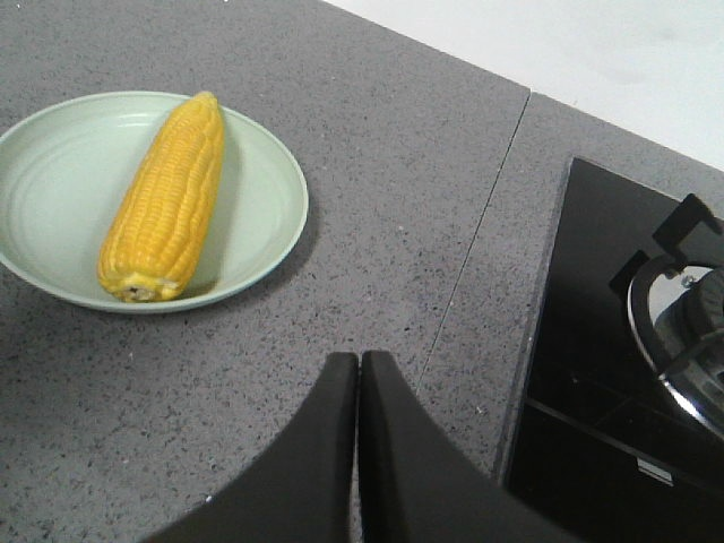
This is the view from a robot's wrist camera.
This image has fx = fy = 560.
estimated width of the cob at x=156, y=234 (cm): 4.8
